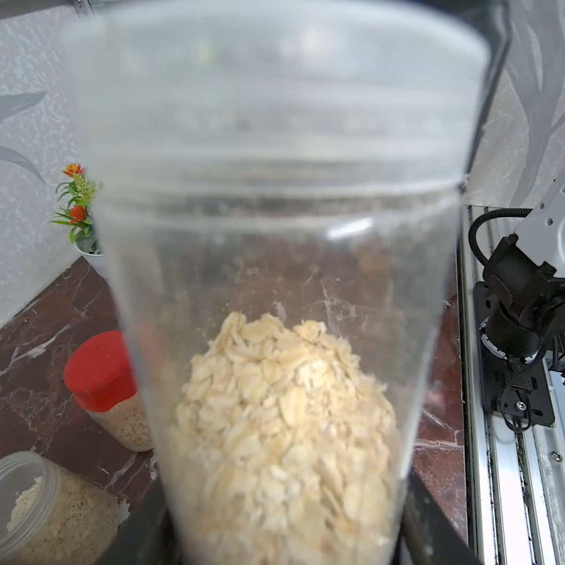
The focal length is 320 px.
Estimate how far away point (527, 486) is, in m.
0.328
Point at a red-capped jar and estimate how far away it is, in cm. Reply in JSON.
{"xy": [98, 367], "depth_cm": 29.9}
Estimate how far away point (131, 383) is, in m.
0.305
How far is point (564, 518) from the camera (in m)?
0.303
